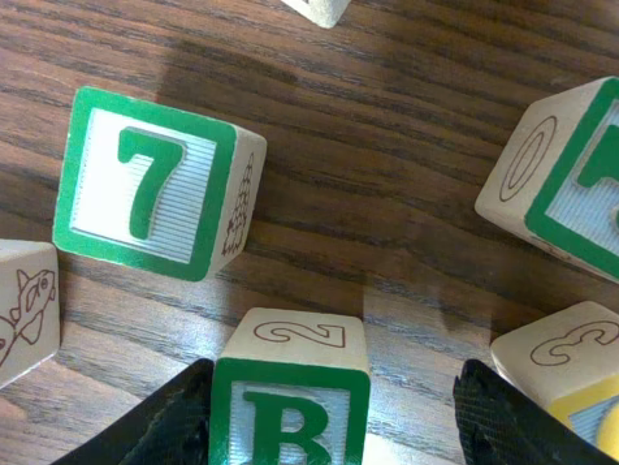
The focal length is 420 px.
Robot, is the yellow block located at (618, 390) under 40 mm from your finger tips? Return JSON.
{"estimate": false}
